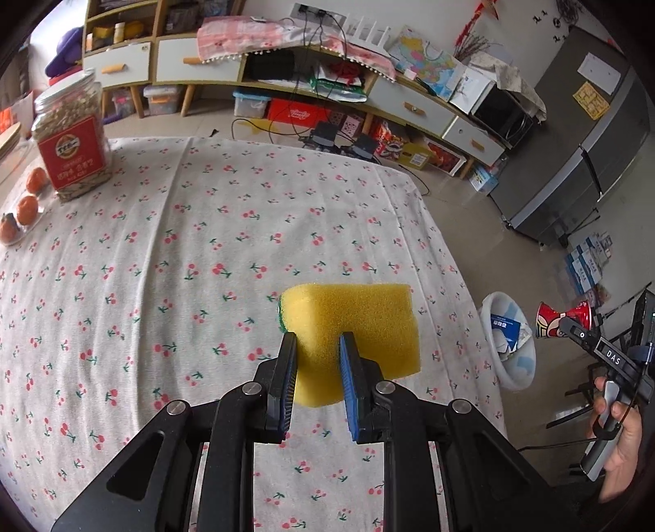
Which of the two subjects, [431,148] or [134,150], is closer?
[134,150]

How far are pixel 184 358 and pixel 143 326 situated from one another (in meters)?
0.044

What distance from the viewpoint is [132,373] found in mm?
143

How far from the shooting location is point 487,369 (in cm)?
26.8

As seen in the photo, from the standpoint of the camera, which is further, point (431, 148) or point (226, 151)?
point (431, 148)

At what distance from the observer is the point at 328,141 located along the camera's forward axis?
2.745 ft

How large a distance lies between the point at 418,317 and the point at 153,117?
1281 mm

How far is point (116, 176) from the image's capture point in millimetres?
221

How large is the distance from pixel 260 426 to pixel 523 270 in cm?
170.8

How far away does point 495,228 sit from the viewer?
128.2cm

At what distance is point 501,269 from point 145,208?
139.8 centimetres

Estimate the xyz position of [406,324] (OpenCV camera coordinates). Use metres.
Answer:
(0.052, 0.029, 0.141)

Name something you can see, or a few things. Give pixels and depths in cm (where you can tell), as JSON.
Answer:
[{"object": "can", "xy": [551, 317]}, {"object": "red label", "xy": [72, 147]}, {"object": "cherry-print tablecloth", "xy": [205, 245], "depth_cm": 22.7}, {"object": "yellow sponge", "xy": [352, 327], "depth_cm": 12.1}, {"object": "bin", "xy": [510, 340], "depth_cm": 34.7}]

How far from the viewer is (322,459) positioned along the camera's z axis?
0.162m

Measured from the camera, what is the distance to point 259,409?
69mm

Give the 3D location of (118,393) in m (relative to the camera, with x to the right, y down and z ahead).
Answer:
(-0.155, 0.090, 0.131)

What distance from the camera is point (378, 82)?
2.734 feet

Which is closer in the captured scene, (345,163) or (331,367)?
(331,367)
